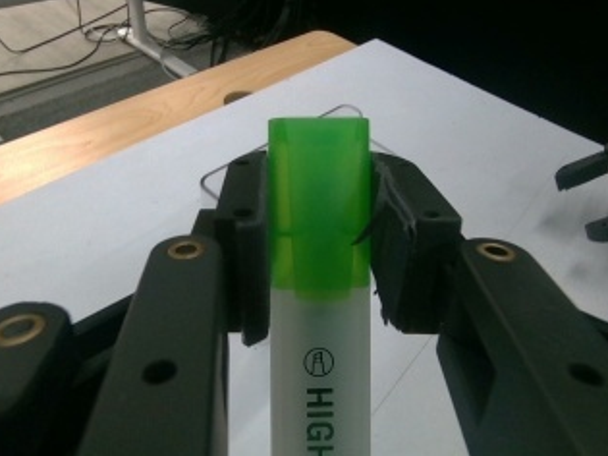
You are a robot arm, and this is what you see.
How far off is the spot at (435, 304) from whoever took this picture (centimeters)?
8.9

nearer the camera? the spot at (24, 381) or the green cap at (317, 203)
spot at (24, 381)

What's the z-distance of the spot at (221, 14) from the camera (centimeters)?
179.1

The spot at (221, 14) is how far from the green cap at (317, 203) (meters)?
1.958

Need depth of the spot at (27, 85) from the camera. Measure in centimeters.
147.8

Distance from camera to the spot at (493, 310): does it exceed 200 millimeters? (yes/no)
no

